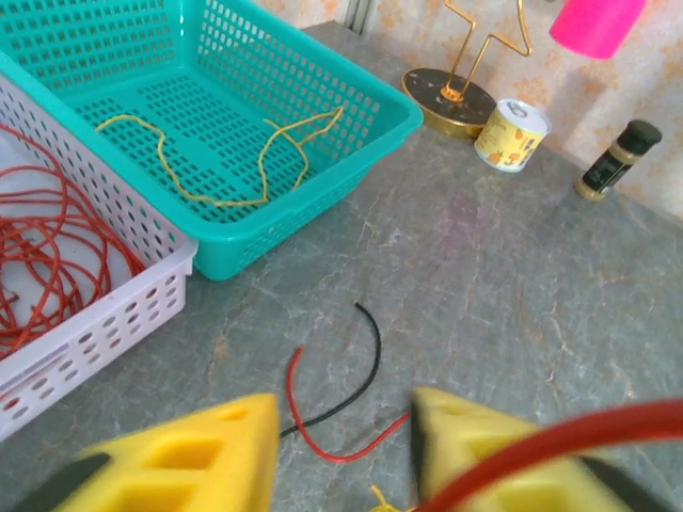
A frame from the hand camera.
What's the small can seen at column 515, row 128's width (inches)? ~2.7 in
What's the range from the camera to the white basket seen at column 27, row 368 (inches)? ~7.7 in
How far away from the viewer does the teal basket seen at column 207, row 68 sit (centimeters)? ~50.9 cm
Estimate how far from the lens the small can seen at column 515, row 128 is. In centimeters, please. ~51.5 cm
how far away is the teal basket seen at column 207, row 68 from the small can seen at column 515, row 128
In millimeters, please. ~386 mm
